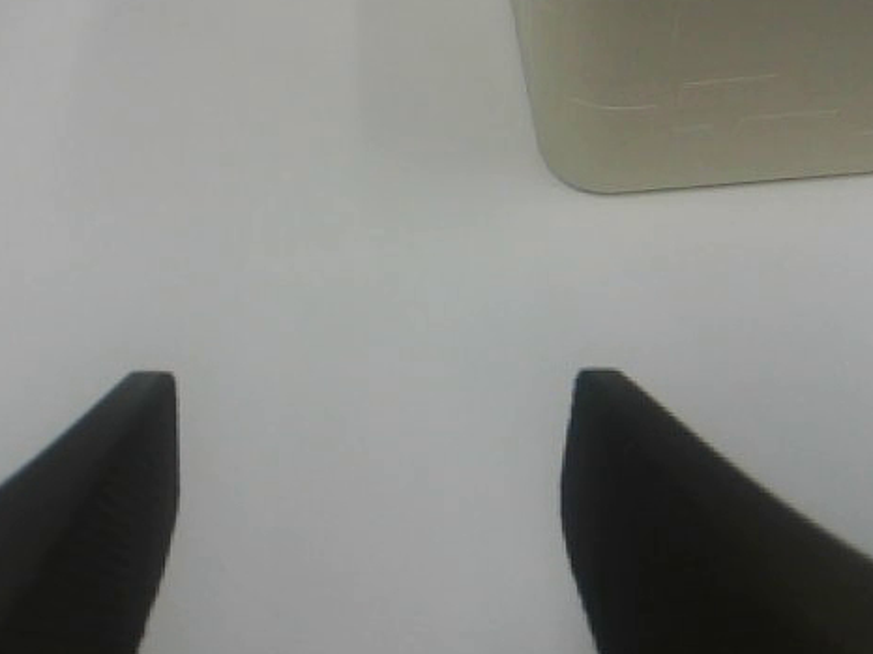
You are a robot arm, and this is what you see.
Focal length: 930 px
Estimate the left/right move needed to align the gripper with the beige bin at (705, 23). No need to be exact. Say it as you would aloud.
Right one hundred eighteen millimetres.
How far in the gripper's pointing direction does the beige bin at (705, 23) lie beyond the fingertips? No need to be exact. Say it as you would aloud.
Two hundred fourteen millimetres.
